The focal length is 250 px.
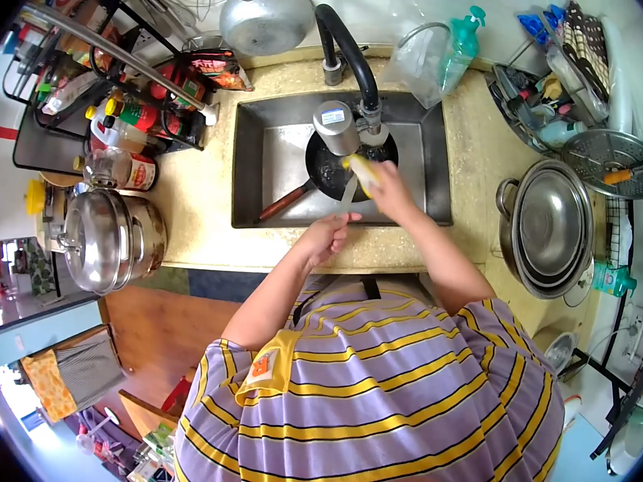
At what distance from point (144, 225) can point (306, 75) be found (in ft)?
1.893

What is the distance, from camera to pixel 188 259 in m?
0.640

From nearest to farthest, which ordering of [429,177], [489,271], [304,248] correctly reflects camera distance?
[304,248] → [489,271] → [429,177]

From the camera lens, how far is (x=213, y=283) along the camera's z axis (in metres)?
1.503

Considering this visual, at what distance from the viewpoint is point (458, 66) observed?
364mm

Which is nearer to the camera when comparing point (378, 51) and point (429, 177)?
point (378, 51)

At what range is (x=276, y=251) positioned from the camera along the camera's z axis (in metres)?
0.602

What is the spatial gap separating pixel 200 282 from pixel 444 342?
5.276 ft

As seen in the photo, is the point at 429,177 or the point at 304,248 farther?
the point at 429,177

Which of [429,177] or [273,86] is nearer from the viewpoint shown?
[273,86]

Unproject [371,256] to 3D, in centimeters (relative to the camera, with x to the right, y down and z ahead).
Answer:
(11.6, 3.6, 57.6)

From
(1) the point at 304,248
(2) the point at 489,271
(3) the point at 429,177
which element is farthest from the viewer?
(3) the point at 429,177

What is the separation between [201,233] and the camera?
2.048ft

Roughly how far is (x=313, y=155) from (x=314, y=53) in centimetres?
31.7

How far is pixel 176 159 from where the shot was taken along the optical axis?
62.2 cm

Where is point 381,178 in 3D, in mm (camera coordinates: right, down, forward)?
(121, -127, 484)

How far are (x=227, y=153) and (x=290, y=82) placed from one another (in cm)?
25.6

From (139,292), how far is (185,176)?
69.17 inches

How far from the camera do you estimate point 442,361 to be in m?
0.222

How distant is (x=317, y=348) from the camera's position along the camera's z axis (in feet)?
0.903

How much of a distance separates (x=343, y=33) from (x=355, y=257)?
1.524ft

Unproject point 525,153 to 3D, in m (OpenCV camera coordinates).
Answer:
(0.582, -0.245, 0.495)

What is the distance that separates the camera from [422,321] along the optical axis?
11.39 inches
